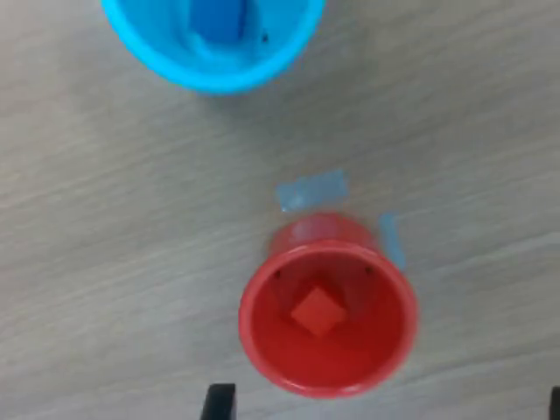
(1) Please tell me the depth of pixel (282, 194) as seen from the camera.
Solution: Close to 33.7 centimeters.
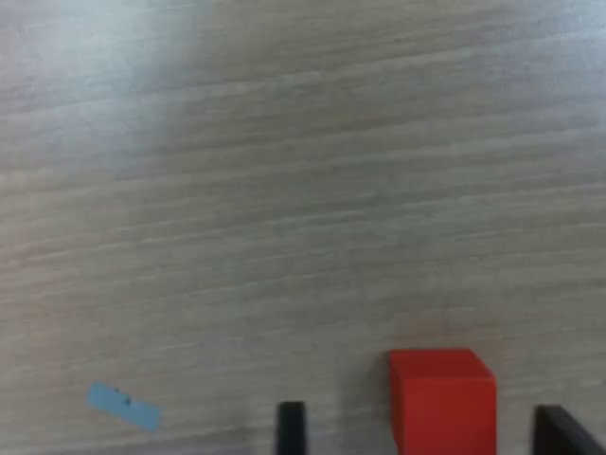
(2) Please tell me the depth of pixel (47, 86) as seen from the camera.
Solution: Close to 17.0 centimeters.
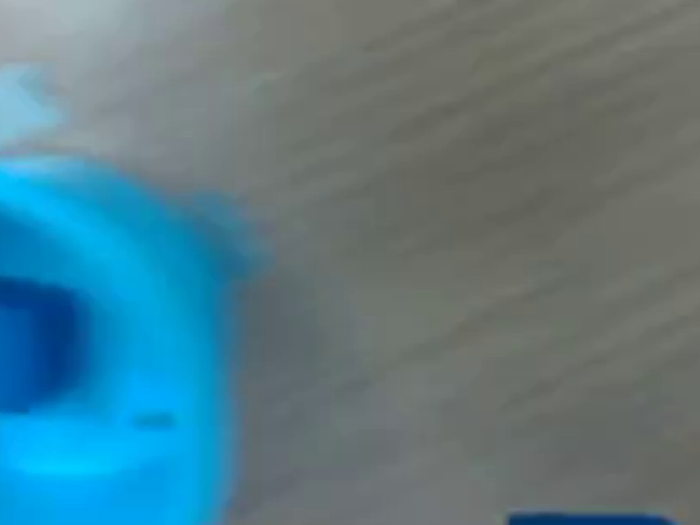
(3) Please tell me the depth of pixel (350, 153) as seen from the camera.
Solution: Close to 25.9 centimeters.
